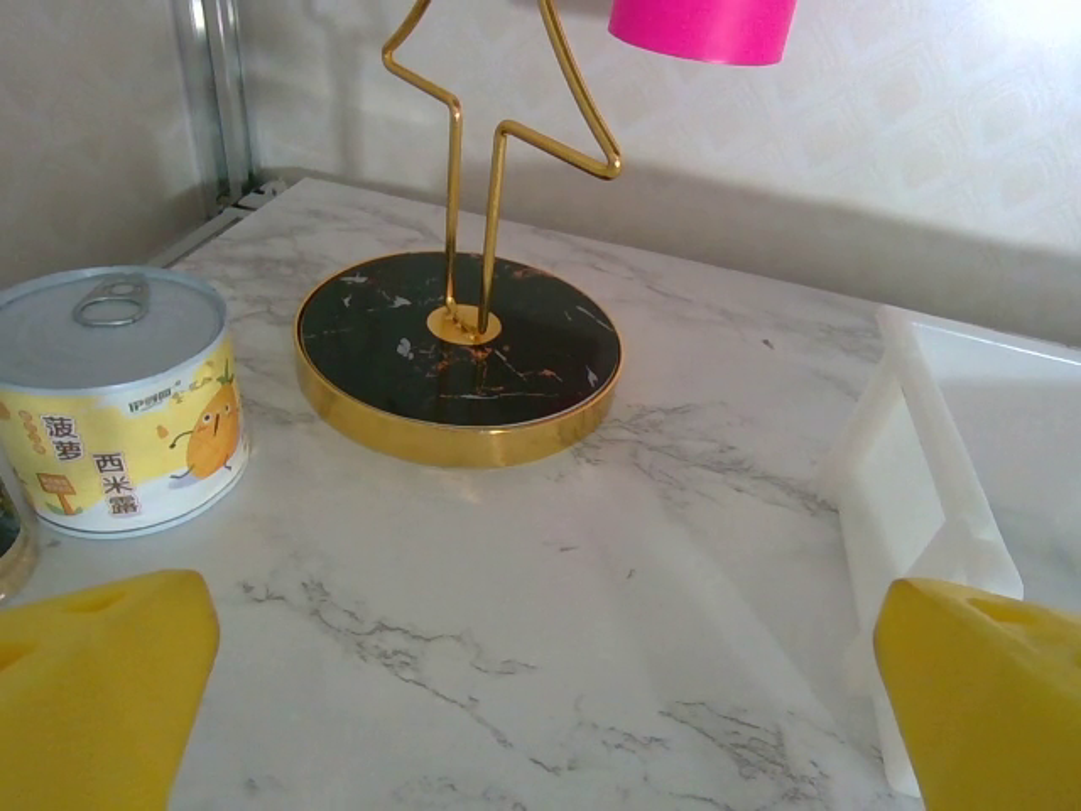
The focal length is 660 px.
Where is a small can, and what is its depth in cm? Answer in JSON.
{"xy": [122, 418], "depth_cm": 19.6}
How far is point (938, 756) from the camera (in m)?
0.08
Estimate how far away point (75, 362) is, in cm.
19.6
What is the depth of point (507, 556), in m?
0.24
